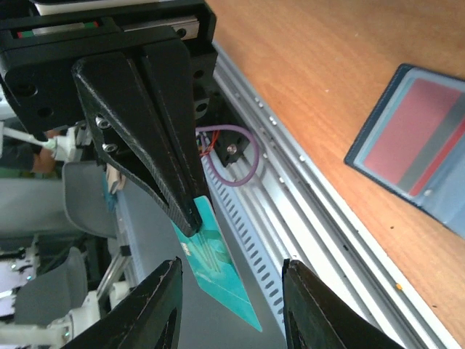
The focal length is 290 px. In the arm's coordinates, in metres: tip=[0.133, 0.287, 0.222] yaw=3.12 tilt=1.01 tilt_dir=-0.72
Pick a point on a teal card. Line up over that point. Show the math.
Teal card: pixel (205, 250)
Where the gripper would land: (437, 235)
Offset right in the image ≈ -0.032 m
Offset up in the image ≈ 0.002 m
Image right, in the arm's axes = (cos(yaw), sin(yaw)) = (cos(3.12), sin(3.12)) = (-1.000, 0.022)
Image up, in the arm's axes = (-sin(yaw), cos(yaw)) = (-0.022, -1.000)
Move = offset right × image right + offset up × image up = -0.032 × (-1.000, 0.022) + 0.002 × (-0.022, -1.000) = (0.032, -0.003) m
Target = tip + move = (0.133, 0.287) + (0.032, -0.003) = (0.165, 0.284) m
Distance to move = √(0.032² + (-0.003)²) = 0.032 m
Lined up before the move (within 0.02 m)? 0.032 ≥ 0.02, so no
